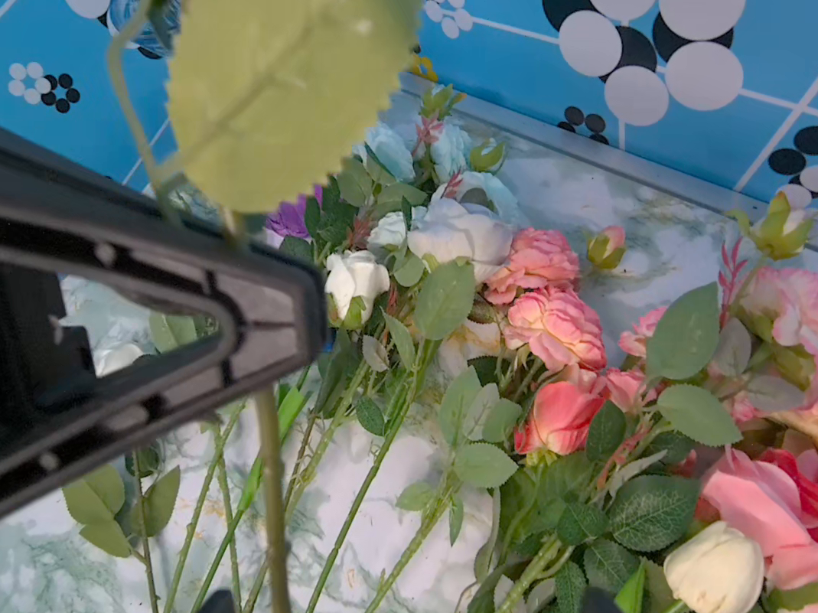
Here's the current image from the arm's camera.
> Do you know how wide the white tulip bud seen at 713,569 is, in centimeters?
About 4.3 cm.
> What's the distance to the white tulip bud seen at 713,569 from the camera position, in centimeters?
About 24.6 cm.
